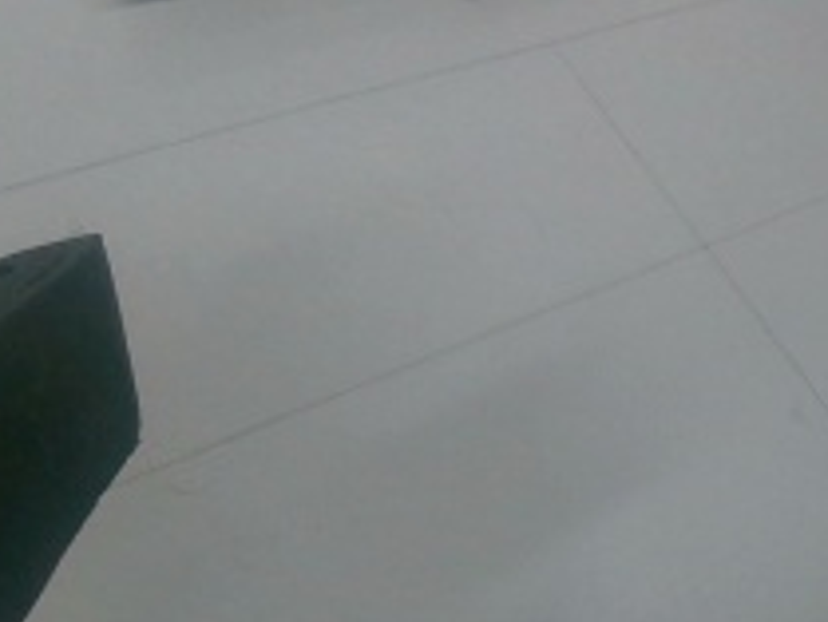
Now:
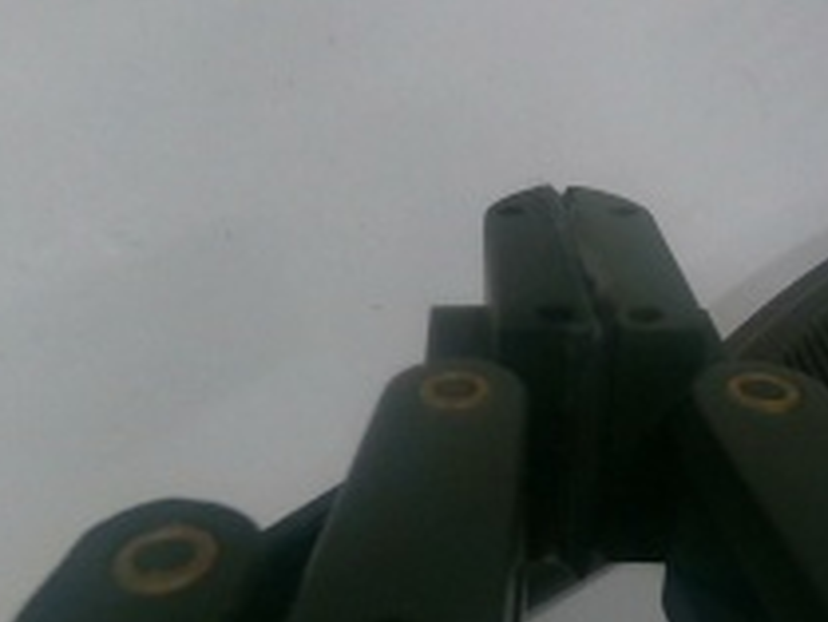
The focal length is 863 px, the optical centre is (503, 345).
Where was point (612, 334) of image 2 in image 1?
out of view
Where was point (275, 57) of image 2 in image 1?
out of view
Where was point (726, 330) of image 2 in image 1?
out of view
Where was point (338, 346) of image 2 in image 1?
out of view
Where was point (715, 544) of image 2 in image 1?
on the gripper
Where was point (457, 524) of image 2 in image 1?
on the gripper
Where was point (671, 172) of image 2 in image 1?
out of view
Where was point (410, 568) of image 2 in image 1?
on the gripper
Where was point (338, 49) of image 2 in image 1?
out of view
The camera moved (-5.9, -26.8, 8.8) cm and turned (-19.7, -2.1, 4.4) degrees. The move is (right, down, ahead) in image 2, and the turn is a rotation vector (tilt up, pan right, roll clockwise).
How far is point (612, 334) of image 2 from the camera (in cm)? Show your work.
Match in image 1: out of view, so can't triangulate
Depth by eye ≈ 8.4 cm
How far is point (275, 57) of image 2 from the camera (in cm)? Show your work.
Match in image 1: out of view, so can't triangulate
Depth by eye ≈ 16.4 cm
